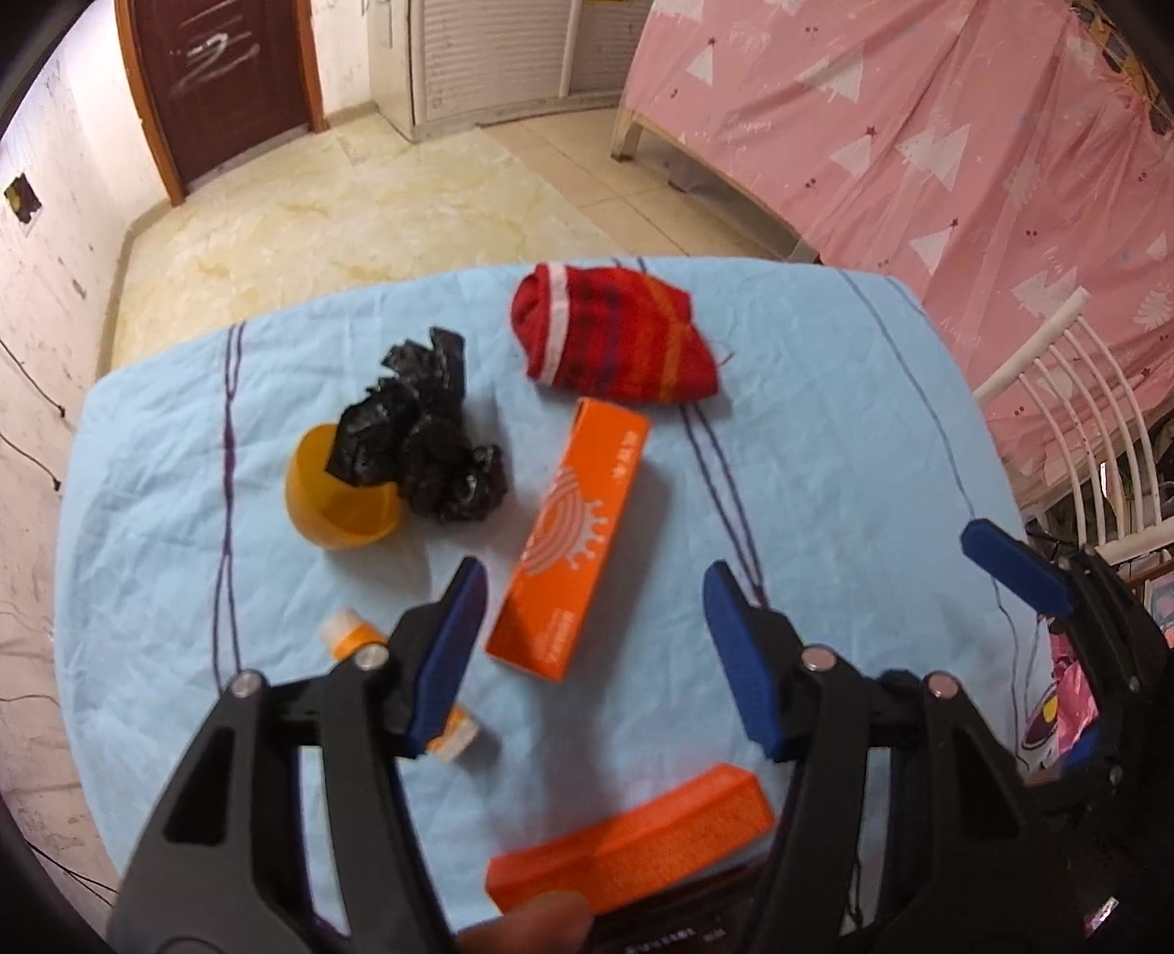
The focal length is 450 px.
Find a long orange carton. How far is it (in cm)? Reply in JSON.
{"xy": [548, 597], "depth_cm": 12.6}
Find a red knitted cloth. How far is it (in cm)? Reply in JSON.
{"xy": [596, 332], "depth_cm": 17.2}
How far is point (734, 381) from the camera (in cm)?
19.9
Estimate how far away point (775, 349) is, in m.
0.214
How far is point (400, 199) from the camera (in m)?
1.295
